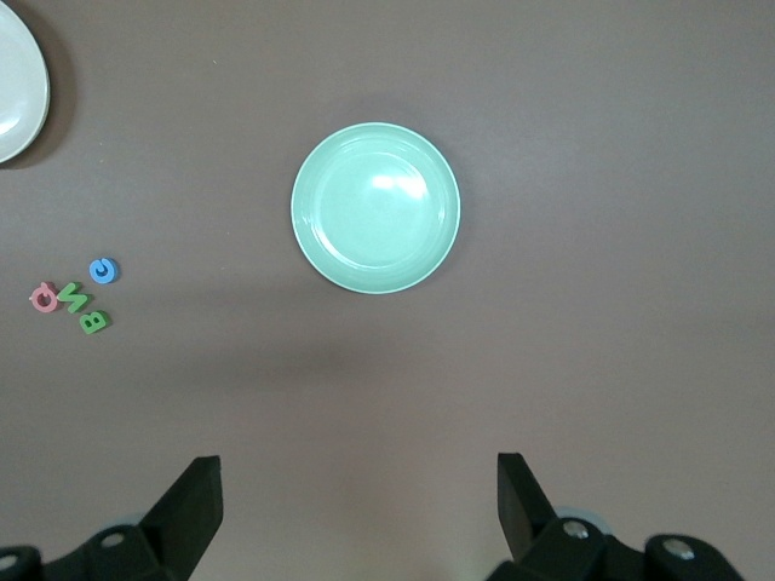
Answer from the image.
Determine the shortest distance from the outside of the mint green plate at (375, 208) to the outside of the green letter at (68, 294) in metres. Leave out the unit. 0.28
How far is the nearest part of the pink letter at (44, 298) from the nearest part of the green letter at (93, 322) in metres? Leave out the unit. 0.03
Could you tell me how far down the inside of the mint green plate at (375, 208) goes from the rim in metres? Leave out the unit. 0.02
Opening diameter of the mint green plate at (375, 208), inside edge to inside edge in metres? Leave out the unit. 0.19
